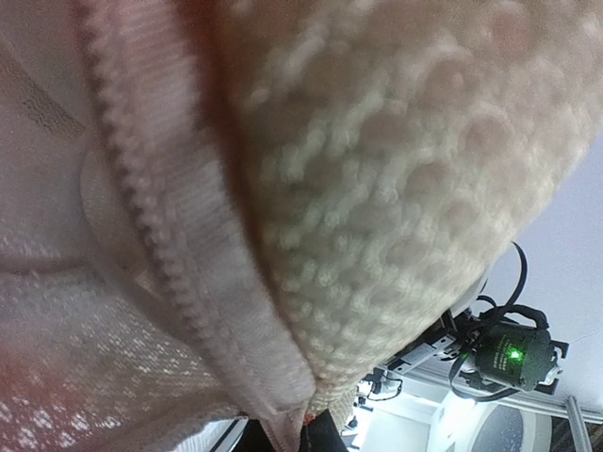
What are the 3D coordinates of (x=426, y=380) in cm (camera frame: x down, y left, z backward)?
(41.8, -34.6, -72.3)

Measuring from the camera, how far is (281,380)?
73 mm

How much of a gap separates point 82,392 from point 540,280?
0.780 m

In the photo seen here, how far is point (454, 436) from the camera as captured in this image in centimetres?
194.7

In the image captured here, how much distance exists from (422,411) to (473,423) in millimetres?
740

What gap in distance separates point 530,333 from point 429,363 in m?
0.616

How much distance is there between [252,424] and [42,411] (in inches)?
3.09

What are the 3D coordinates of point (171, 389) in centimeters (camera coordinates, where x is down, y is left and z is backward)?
(5.5, 4.0, -9.1)

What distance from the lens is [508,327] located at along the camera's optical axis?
22.6 centimetres

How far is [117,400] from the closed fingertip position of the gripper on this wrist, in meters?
0.063

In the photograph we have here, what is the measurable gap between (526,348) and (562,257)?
0.509 meters

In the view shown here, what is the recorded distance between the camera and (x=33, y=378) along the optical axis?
70 mm

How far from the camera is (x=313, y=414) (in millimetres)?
68

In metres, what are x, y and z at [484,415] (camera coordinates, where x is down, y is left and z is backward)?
(1.460, -1.432, -1.815)

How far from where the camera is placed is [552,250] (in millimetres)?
529

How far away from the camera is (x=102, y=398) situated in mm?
90

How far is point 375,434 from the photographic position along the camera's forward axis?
251.0cm

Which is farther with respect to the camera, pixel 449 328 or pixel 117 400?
pixel 449 328

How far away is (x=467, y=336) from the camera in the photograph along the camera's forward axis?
0.809 ft

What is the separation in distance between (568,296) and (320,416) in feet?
2.560

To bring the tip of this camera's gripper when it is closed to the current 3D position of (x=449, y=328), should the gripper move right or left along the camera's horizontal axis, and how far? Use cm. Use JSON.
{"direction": "right", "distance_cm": 11.9}
